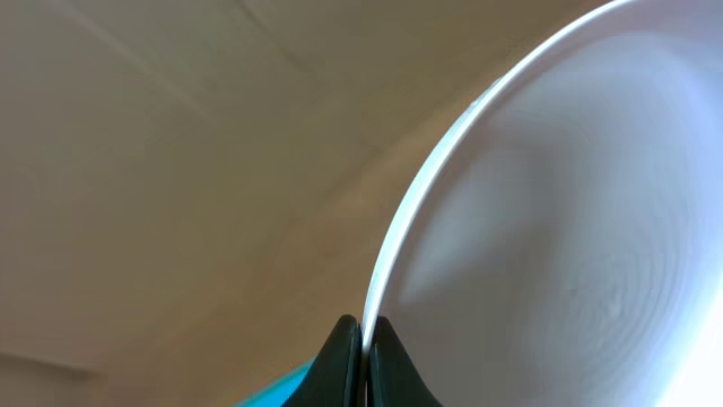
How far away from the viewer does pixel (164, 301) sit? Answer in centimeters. 70.0 centimeters
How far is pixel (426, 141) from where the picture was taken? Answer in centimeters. 54.1 centimeters
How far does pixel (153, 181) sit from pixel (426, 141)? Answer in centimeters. 40.4 centimeters
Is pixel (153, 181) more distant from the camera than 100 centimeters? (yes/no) no
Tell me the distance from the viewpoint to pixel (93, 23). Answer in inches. 15.5 inches
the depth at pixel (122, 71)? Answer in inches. 16.9 inches
